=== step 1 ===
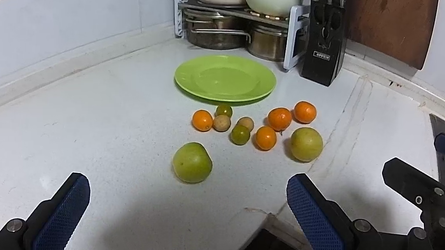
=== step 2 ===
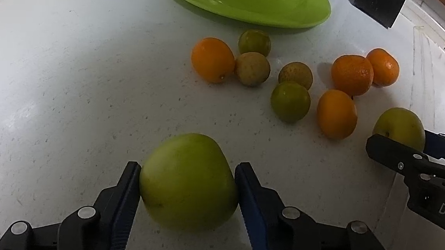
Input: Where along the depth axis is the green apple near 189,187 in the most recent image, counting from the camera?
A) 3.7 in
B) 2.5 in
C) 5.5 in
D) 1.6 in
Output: A)
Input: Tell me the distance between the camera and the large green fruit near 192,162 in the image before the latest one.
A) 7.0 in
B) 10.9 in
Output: B)
